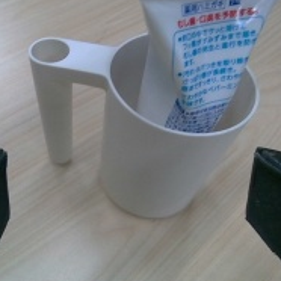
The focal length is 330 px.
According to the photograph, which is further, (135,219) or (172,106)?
(135,219)

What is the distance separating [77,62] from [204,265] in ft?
0.482

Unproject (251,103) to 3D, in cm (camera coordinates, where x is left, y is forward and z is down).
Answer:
(-5.4, 17.0, -1.8)

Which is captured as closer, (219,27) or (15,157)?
(219,27)

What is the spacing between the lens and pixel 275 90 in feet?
1.077

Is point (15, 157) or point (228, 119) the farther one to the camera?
point (15, 157)

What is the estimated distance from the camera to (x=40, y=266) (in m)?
0.192

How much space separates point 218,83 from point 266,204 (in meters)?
0.064

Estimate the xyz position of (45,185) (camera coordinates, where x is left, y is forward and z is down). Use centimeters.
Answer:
(6.7, 22.5, 3.2)

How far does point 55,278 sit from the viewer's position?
0.622 feet

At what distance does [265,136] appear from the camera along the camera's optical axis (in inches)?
11.37

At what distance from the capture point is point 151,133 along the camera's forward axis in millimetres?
150

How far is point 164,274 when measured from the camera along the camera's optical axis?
0.204m

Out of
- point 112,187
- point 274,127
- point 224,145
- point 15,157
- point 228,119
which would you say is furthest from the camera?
point 274,127

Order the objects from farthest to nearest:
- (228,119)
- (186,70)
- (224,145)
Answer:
(228,119) > (224,145) > (186,70)

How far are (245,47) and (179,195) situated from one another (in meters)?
0.096

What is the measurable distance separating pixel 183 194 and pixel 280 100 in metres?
0.171

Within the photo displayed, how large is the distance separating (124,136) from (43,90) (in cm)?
5.2

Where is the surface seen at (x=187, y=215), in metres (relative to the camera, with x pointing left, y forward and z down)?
(-0.032, 0.232, 0.052)

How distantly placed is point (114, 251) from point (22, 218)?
6.4 centimetres

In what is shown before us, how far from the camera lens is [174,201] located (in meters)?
0.206

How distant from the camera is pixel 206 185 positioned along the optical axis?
0.817 feet

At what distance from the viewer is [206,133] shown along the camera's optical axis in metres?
0.147
